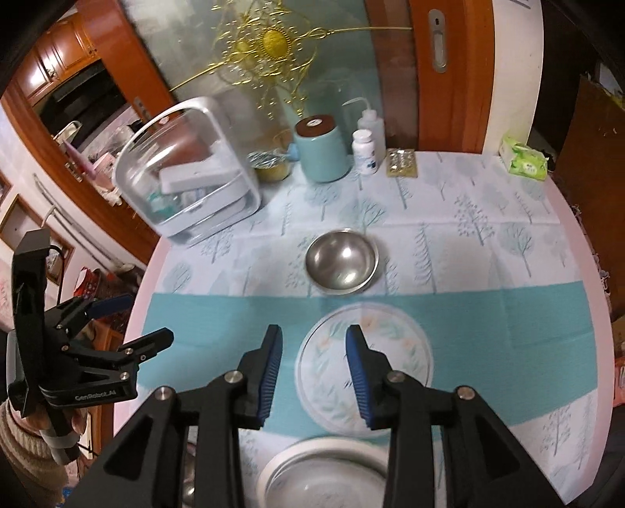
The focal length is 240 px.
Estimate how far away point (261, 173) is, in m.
0.55
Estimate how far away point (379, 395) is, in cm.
7.3
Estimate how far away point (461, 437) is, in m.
0.05
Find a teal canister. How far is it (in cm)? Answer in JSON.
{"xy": [322, 150], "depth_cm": 45.0}
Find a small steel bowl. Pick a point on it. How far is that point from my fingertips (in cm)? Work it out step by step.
Where the fingertips would meet: pixel (315, 335), depth ≈ 12.9 cm
Small steel bowl: pixel (341, 260), depth ≈ 37.8 cm
Forward = object depth − fingertip depth = 37.8 − 12.9 = 24.9 cm
Right of the fingertips ≈ 4.4 cm
Down from the fingertips ≈ -5.1 cm
Total distance = √(forward² + right² + down²) = √(24.9² + 4.4² + (-5.1)²) = 25.8 cm
